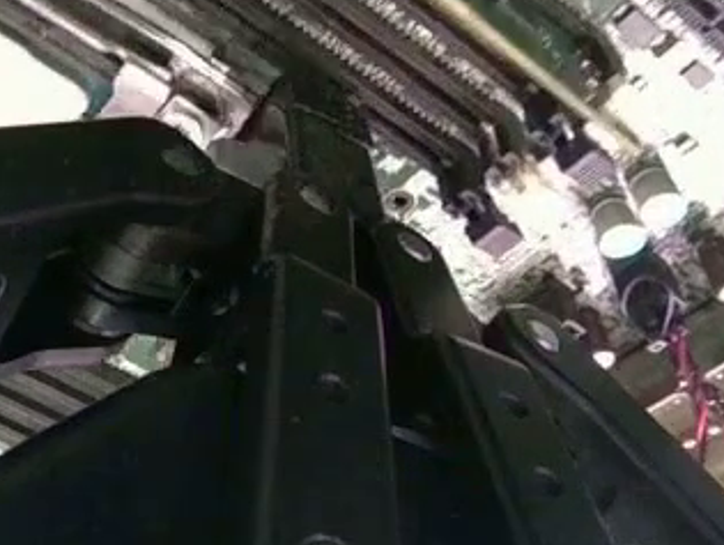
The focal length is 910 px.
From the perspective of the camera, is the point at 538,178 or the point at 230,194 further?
the point at 538,178

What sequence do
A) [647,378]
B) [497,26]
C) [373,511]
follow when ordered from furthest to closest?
[647,378], [497,26], [373,511]

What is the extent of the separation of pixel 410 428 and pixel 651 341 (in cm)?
9.3

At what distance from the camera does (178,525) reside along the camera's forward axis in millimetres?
73

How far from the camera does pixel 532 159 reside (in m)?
0.157

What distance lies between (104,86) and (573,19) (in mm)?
79

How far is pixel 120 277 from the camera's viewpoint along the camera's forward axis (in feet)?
0.354

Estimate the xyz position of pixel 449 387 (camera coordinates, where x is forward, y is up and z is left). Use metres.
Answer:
(0.100, -0.012, -0.009)

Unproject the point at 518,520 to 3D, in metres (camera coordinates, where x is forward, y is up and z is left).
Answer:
(0.083, -0.021, -0.013)

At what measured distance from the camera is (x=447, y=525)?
3.48 inches

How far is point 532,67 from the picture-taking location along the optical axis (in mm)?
154

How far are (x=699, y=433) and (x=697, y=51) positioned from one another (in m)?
0.083

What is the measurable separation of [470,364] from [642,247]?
0.097 meters

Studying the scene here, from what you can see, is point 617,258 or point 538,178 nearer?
point 538,178

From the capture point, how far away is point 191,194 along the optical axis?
0.109m

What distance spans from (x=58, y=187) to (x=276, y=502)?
4.5cm

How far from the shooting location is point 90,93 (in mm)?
149

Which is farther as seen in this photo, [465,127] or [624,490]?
[465,127]

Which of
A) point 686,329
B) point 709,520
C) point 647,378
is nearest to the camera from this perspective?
point 709,520

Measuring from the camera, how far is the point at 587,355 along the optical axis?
126 mm

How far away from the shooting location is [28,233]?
0.091 metres

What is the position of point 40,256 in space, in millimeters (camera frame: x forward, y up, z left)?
(95, 2, 35)

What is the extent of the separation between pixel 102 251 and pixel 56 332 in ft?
0.036
